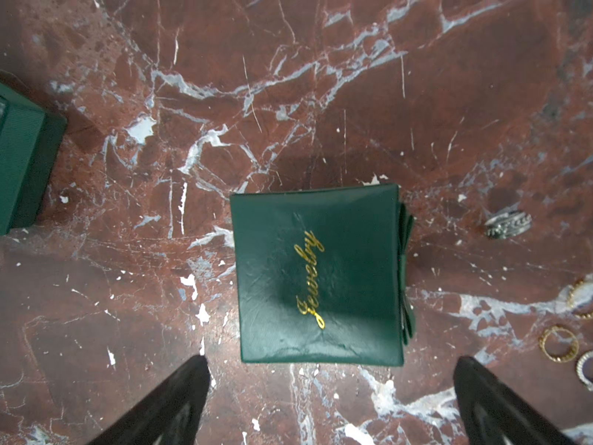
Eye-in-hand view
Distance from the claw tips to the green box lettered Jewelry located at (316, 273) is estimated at 4cm.
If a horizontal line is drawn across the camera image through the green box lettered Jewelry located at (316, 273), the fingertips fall below it.
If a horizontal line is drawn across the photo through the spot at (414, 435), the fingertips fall above it.
